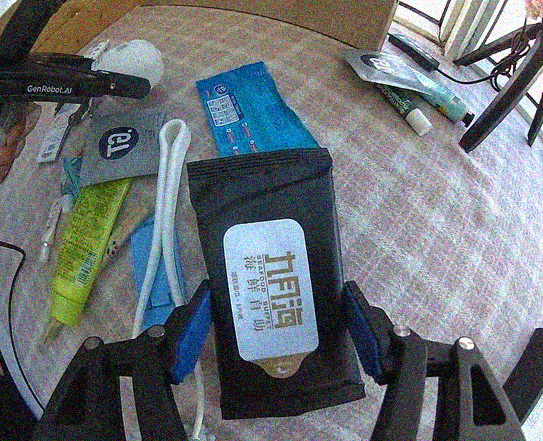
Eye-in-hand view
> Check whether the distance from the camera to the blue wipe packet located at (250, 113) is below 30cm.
Yes.
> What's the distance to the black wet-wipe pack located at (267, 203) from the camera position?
11.3cm.
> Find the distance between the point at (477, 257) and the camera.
13.8cm.
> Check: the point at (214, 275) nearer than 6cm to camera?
No.
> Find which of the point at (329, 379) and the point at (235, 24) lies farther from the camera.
The point at (235, 24).
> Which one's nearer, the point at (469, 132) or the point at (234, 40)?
The point at (469, 132).
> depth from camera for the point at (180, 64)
21.3cm.
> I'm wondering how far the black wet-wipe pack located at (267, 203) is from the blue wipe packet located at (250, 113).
10.4cm.
